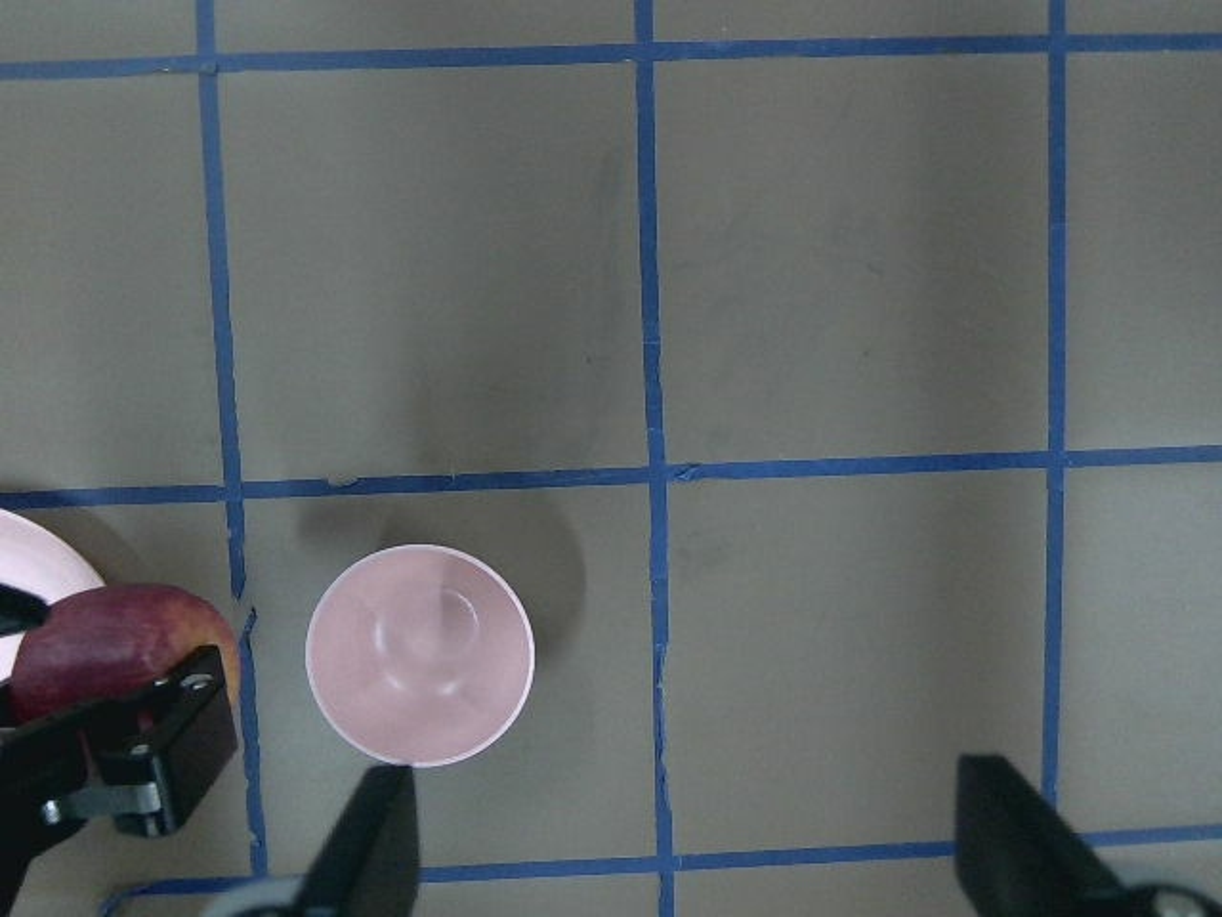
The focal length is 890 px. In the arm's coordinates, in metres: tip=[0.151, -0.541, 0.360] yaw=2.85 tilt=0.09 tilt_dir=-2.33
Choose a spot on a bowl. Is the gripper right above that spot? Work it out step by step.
Bowl: pixel (417, 640)
Where the gripper would land: (617, 545)
Offset right in the picture ≈ -0.119 m
Offset up in the picture ≈ -0.052 m
Picture right, in the arm's axes = (cos(yaw), sin(yaw)) = (cos(2.85), sin(2.85)) = (-0.958, 0.287)
Picture up, in the arm's axes = (-sin(yaw), cos(yaw)) = (-0.287, -0.958)
Move = offset right * picture right + offset up * picture up = -0.119 * (-0.958, 0.287) + (-0.052) * (-0.287, -0.958) = (0.129, 0.016) m
New position = tip + move = (0.151, -0.541) + (0.129, 0.016) = (0.280, -0.525) m
Length of the move = sqrt(0.129^2 + 0.016^2) = 0.130 m
Lined up (within 0.02 m)? 0.130 >= 0.02, so no
